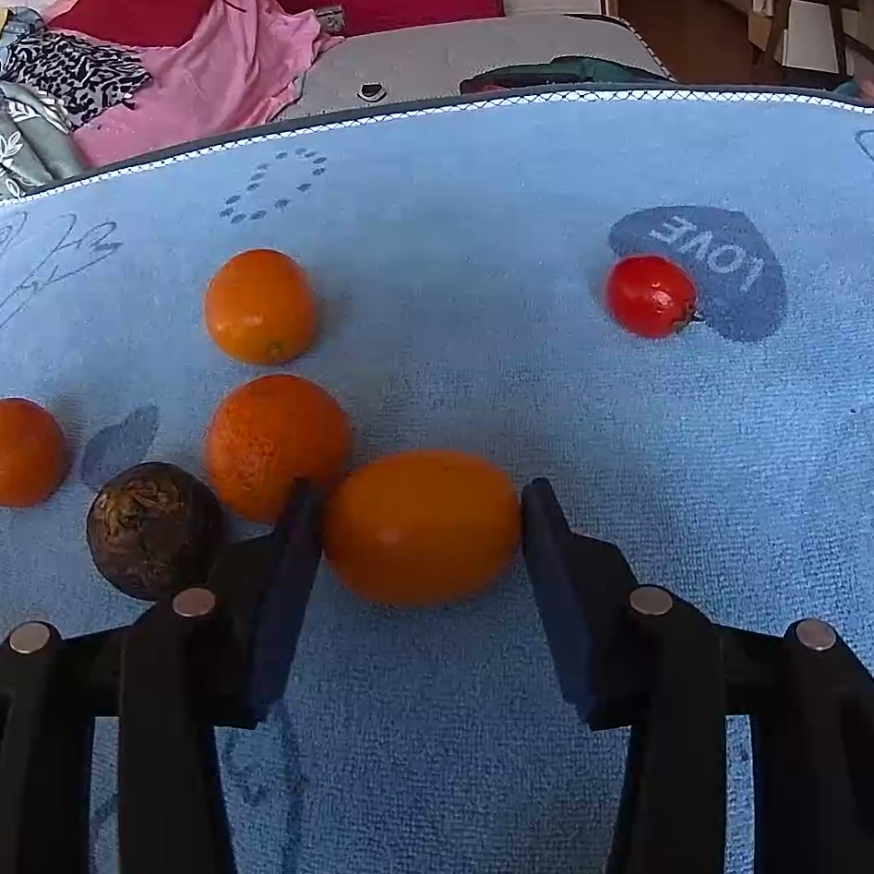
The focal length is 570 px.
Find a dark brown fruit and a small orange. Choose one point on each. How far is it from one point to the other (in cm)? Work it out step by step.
Dark brown fruit: at (154, 520), depth ≈ 12.9 cm
Small orange: at (277, 429), depth ≈ 12.7 cm
Gap across the image ≈ 4.3 cm
Depth gap = 12.9 − 12.7 = 0.2 cm
Distance = √(gap across the image² + depth gap²) = √(4.3² + 0.2²) = 4.3 cm
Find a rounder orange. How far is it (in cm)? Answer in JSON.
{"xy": [16, 458], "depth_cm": 14.7}
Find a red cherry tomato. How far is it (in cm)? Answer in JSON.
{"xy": [652, 295], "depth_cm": 15.2}
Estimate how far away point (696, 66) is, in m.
2.268
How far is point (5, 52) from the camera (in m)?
0.884
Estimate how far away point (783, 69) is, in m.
1.907
